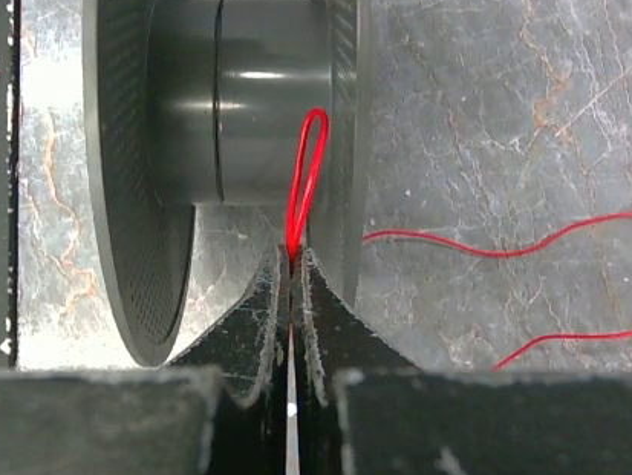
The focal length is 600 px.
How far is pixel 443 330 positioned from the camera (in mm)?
342

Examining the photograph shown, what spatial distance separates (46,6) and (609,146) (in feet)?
1.09

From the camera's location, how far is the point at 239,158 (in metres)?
0.20

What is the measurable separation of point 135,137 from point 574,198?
263 mm

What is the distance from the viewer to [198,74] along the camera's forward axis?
0.625 feet

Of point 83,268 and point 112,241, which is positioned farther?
point 83,268

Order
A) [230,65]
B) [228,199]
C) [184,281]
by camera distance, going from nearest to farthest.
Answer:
[230,65]
[228,199]
[184,281]

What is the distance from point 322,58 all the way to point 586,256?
22.7cm

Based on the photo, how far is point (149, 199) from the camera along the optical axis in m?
0.20

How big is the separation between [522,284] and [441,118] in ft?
0.34

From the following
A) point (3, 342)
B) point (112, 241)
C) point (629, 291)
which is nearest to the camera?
point (112, 241)

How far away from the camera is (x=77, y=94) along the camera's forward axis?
1.075 ft

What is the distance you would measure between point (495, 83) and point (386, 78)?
0.207ft

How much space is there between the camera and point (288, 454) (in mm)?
77

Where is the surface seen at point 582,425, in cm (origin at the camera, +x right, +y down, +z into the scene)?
(1.4, 1.0, 3.4)

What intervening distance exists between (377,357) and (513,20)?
1.027ft

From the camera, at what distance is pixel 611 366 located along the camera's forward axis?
34.9cm

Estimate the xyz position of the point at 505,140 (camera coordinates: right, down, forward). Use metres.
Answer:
(0.109, -0.056, 0.343)

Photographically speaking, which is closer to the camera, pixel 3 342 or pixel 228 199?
pixel 228 199

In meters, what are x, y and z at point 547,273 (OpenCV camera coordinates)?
(0.131, 0.020, 0.346)

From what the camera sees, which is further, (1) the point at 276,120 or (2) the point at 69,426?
(1) the point at 276,120

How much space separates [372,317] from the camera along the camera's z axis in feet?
1.11

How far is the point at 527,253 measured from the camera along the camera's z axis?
345 millimetres
